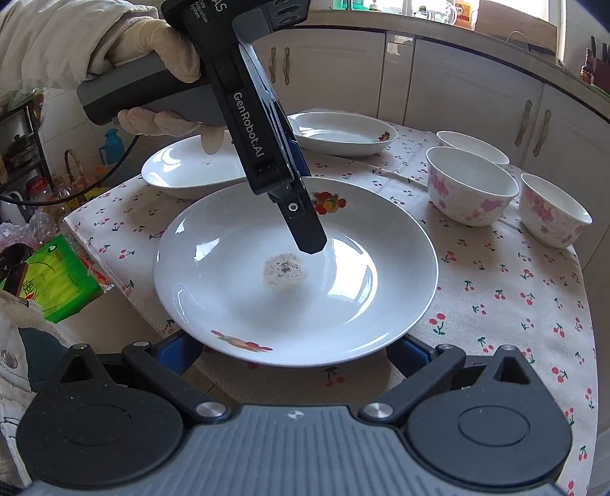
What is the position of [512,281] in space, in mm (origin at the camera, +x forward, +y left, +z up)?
(193, -188, -16)

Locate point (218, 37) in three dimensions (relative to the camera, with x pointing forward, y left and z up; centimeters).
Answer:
(10.9, 4.0, 11.5)

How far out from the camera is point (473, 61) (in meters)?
0.490

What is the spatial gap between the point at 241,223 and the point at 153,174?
161 mm

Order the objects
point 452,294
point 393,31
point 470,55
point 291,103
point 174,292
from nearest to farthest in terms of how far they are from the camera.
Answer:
1. point 174,292
2. point 452,294
3. point 470,55
4. point 393,31
5. point 291,103

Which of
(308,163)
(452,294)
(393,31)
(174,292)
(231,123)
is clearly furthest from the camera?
(393,31)

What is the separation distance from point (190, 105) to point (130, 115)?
45 millimetres

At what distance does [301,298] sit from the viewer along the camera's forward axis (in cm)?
16.2

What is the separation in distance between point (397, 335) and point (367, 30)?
86.6 centimetres

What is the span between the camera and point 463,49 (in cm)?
48.3

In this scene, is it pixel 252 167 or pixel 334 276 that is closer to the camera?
pixel 252 167

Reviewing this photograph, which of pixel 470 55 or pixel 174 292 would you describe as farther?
pixel 470 55

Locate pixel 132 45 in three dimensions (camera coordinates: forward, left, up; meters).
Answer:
(0.128, 0.112, 0.148)

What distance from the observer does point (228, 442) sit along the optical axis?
0.150 feet

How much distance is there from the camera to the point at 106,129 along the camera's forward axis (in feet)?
4.337

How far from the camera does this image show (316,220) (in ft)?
0.500

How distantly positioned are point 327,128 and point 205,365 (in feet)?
1.420

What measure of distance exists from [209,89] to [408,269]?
16.8cm

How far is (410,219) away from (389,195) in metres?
0.124

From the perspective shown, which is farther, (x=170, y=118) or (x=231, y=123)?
(x=170, y=118)

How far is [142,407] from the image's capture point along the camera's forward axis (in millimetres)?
51

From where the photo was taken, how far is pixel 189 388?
0.212 feet

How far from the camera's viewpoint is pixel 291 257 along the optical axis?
0.608 feet
